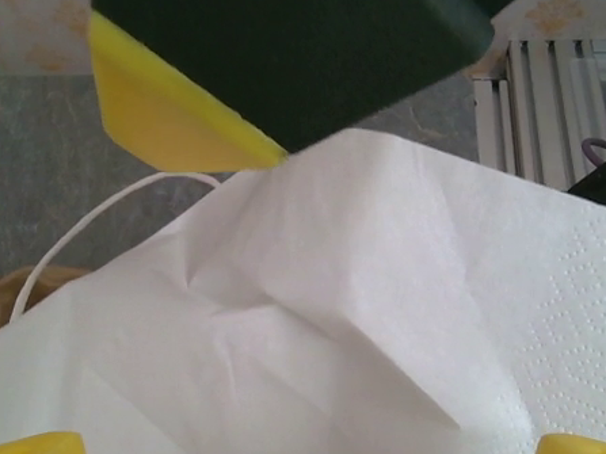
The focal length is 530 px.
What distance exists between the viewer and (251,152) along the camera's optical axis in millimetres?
87

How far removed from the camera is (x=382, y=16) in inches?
2.94

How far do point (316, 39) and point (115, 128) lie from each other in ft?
0.149

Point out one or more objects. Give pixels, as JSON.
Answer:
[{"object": "creased white napkin", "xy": [335, 381]}]

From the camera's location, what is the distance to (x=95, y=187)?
57.5 centimetres

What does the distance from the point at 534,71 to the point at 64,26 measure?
574mm

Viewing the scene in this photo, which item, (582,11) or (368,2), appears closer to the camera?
(368,2)

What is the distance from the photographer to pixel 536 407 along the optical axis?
121mm

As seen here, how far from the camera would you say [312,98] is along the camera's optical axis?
0.082m

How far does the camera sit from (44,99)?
65.4cm

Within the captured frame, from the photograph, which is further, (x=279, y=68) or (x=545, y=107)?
(x=545, y=107)

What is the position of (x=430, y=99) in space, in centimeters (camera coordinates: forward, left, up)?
(60.1, -14.1, 14.1)

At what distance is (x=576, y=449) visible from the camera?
0.080m

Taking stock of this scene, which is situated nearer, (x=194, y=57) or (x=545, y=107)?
(x=194, y=57)

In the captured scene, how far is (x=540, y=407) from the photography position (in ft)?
0.397

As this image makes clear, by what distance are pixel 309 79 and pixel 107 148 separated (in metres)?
0.572

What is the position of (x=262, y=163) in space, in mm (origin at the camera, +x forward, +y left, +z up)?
(89, 7, 10)

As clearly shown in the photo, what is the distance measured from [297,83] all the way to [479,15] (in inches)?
1.10
